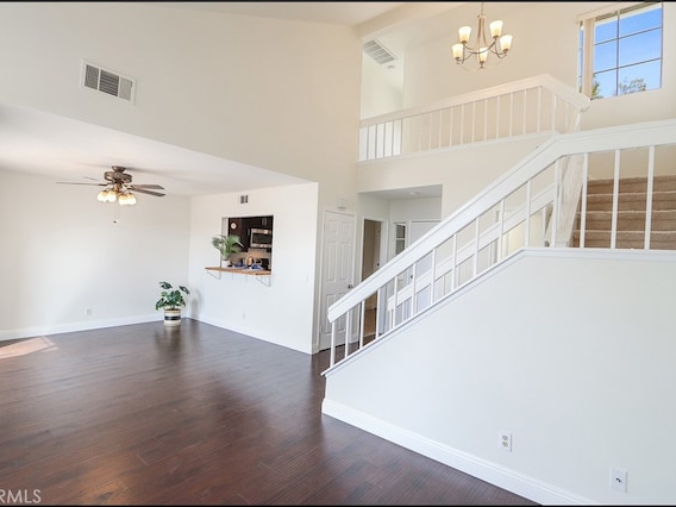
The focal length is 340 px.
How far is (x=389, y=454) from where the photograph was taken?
2594 mm

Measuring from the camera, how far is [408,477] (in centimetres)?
230

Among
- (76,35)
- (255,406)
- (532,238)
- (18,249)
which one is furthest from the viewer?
(18,249)

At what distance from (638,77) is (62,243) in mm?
9207

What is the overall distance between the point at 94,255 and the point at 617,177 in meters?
7.25

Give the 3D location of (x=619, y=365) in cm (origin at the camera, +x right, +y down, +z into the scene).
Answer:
(157, 63, 185)

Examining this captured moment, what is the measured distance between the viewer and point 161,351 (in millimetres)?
5011

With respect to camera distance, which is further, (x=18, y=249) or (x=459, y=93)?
(x=459, y=93)

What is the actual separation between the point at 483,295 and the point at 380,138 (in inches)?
197

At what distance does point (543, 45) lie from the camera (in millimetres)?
5293

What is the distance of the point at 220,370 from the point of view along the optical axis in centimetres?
432

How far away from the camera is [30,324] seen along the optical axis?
543 centimetres

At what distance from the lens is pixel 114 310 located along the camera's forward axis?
20.9 ft

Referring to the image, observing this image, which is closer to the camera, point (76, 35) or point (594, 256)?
point (594, 256)

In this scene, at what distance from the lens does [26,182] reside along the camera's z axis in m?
5.19

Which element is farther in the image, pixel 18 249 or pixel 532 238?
pixel 18 249

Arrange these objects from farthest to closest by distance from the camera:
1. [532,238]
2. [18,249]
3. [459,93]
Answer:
1. [459,93]
2. [18,249]
3. [532,238]

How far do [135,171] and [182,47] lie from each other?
82.8 inches

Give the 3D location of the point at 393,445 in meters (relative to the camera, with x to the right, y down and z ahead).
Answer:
(0.45, 1.54, 2.70)

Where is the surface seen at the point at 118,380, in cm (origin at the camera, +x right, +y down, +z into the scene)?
(-251, 145, 393)

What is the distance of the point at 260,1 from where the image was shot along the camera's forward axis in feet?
4.28

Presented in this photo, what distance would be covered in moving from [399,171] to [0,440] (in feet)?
17.2

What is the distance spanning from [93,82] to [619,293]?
418cm
